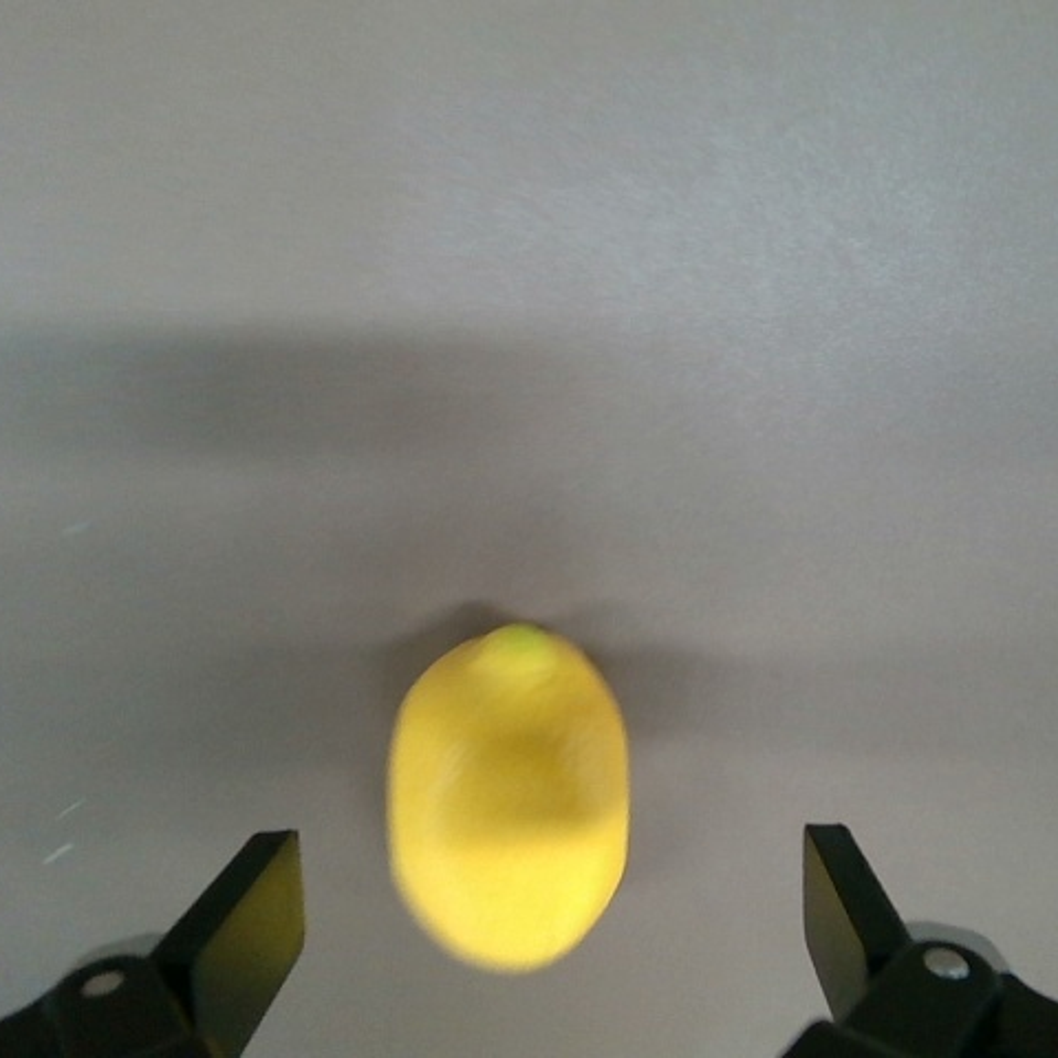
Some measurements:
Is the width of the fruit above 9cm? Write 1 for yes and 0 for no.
0
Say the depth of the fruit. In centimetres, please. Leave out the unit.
20.5
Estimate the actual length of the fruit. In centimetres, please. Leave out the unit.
8.7
